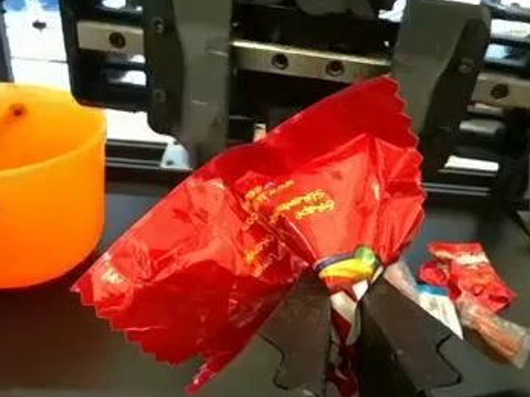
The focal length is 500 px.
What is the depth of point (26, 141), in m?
0.491
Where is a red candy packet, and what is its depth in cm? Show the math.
Pixel: (307, 196)
Endpoints: (111, 323), (421, 158)
Span in pixels = √((421 − 111)² + (323 − 158)²) = 351 px
Actual span ≈ 7.6 cm
Distance from the camera = focal length × actual span ÷ span in pixels = 500 × 7.6 ÷ 351 = 10.8 cm
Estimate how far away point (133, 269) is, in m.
0.103
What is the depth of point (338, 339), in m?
0.091
